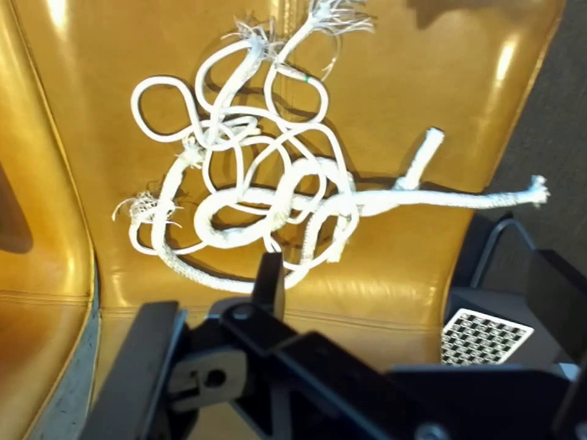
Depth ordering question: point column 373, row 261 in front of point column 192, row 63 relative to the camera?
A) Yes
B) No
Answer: B) No
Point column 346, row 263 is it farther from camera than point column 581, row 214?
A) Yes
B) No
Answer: B) No
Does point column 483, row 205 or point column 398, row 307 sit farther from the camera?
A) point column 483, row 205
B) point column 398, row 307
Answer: B) point column 398, row 307
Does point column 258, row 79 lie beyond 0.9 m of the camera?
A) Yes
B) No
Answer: B) No
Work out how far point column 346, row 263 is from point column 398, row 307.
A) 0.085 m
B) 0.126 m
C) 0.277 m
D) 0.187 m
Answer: A) 0.085 m
